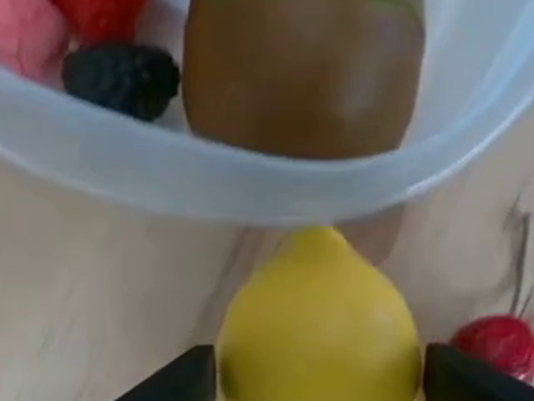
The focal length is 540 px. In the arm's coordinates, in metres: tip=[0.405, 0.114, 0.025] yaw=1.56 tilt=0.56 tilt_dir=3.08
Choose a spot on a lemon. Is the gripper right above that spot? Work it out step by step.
Lemon: pixel (320, 373)
Going straight down, the gripper lands at: (328, 368)
Offset right in the image ≈ -0.003 m
Offset up in the image ≈ -0.001 m
Image right, in the arm's axes = (cos(yaw), sin(yaw)) = (cos(1.56), sin(1.56)) = (0.011, 1.000)
Image up, in the arm's axes = (-sin(yaw), cos(yaw)) = (-1.000, 0.011)
Move = offset right × image right + offset up × image up = -0.003 × (0.011, 1.000) + (-0.001) × (-1.000, 0.011) = (0.001, -0.003) m
Goal = tip + move = (0.405, 0.114) + (0.001, -0.003) = (0.406, 0.111) m
Length of the move = √(0.001² + (-0.003)²) = 0.003 m
Lined up (within 0.02 m)? 0.003 < 0.02, so yes
